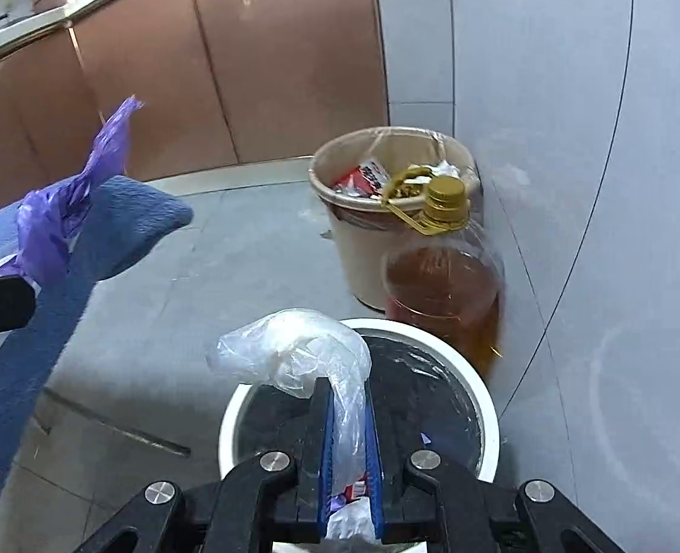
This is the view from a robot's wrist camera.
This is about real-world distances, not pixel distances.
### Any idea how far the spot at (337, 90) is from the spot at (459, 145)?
About 17.4 inches.

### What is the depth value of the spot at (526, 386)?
About 13.7 inches.

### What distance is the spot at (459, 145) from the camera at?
About 23.8 inches.

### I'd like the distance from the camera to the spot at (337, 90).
About 35.2 inches.

